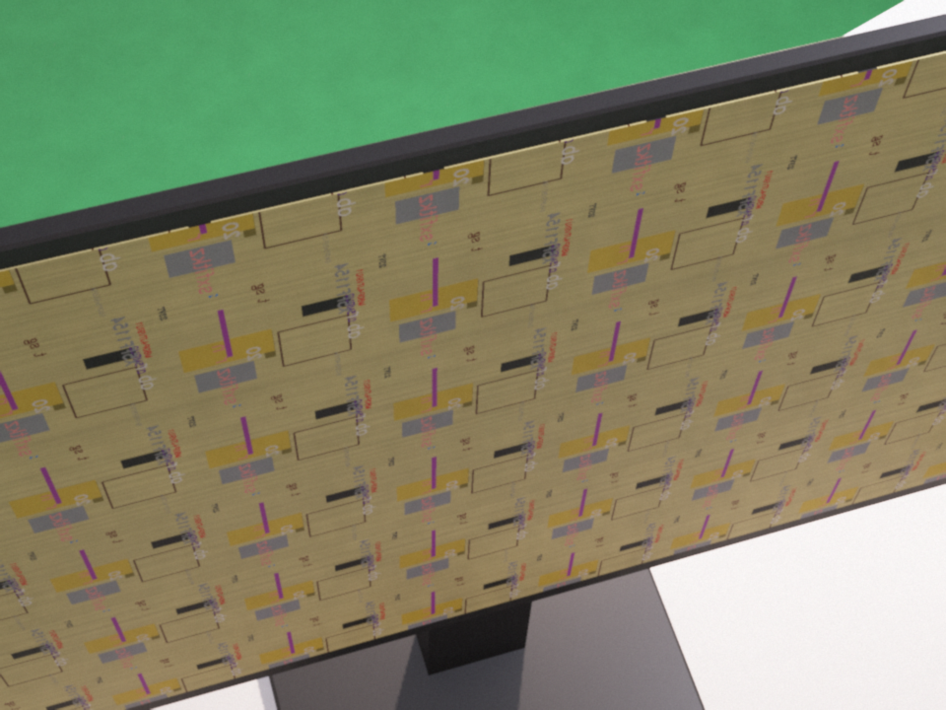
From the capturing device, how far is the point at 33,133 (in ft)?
6.856

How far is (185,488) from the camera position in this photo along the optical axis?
566 millimetres

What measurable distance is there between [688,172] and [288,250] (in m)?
0.127

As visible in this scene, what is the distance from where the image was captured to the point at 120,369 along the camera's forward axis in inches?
19.20

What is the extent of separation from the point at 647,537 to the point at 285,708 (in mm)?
229

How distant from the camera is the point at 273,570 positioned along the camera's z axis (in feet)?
2.129

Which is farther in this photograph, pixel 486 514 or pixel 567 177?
pixel 486 514

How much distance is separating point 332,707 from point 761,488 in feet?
0.870

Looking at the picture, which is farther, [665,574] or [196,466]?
[665,574]

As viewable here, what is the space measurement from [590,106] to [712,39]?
71.44 inches

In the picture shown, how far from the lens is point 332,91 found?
2.139 m

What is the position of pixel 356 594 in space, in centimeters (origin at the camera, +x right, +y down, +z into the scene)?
(-5.2, 10.6, 69.7)

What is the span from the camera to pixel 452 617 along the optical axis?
760 mm

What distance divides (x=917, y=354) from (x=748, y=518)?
0.463 feet

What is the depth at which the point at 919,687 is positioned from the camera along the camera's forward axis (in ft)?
2.834

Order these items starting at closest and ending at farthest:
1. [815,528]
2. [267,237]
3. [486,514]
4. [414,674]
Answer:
[267,237] < [486,514] < [414,674] < [815,528]

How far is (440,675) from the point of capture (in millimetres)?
850

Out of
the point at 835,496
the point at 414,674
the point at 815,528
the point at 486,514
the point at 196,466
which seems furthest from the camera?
the point at 815,528

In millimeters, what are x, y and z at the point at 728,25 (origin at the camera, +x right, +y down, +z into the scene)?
(360, -464, 2218)

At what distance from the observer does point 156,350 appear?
0.485 meters

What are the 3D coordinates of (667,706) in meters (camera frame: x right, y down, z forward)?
(0.104, 0.188, 0.845)

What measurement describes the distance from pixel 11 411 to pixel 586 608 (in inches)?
17.79
